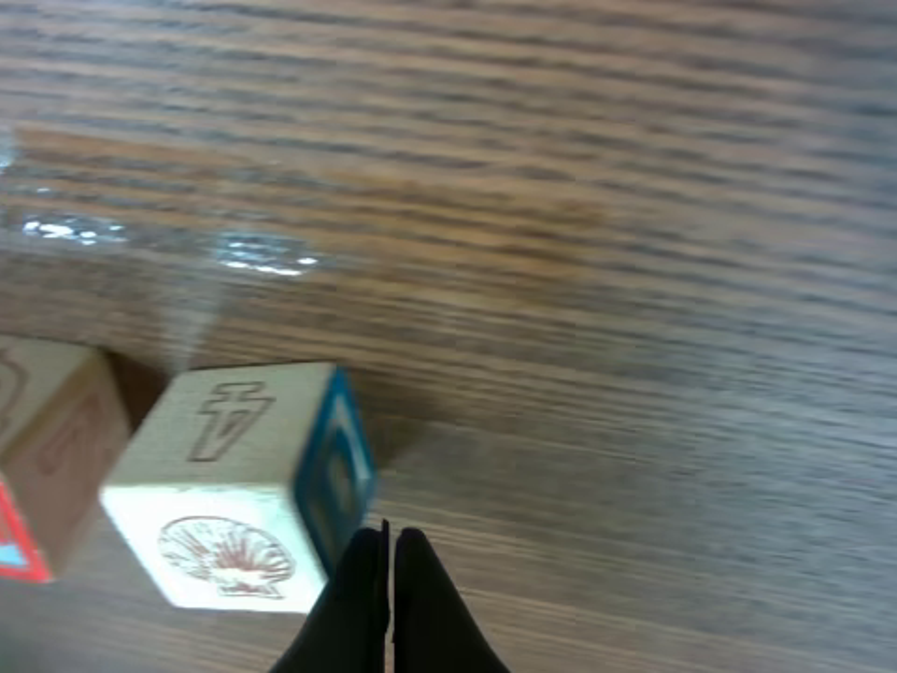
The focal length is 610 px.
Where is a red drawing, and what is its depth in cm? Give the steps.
Pixel: (223, 552)
Edges: (166, 525), (278, 581)
Apparent size = √((278 − 166)² + (581 − 525)²) = 125 px
True size ≈ 1.8 cm
Depth = focal length × true size ÷ apparent size = 610 × 1.8 ÷ 125 = 8.8 cm
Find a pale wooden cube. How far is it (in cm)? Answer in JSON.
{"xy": [240, 486], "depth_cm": 8.1}
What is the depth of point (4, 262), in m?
0.102
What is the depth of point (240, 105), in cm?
8.0
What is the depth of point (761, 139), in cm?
7.2
